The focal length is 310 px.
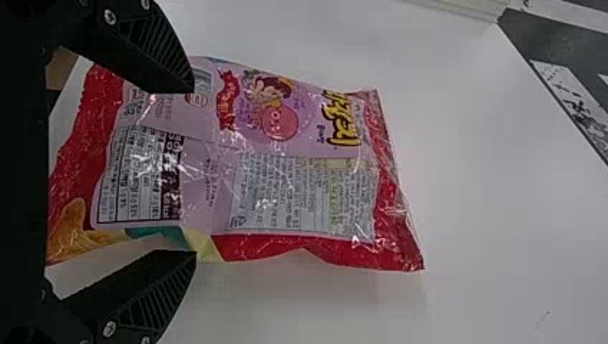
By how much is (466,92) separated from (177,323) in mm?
412

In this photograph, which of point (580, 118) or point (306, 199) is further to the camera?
point (580, 118)

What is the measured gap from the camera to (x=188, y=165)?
0.187m

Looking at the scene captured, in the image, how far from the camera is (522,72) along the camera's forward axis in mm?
483

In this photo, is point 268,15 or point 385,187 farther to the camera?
point 268,15

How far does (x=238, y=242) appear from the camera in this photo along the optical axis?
178mm

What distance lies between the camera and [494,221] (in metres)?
0.289

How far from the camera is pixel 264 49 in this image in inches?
13.77

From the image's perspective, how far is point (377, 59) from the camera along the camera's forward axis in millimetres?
398

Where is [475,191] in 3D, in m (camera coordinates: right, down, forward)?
(0.164, 0.021, 0.306)

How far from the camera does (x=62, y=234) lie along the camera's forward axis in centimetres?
16.7

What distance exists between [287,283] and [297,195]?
62 millimetres

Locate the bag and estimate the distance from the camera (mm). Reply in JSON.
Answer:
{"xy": [278, 194], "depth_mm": 194}

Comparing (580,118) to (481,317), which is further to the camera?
(580,118)

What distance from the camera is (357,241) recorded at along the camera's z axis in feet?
0.636

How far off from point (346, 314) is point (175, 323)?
106 millimetres

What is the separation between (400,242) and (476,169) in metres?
0.175

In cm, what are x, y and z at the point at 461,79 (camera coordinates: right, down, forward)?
(20.7, -12.4, 42.2)
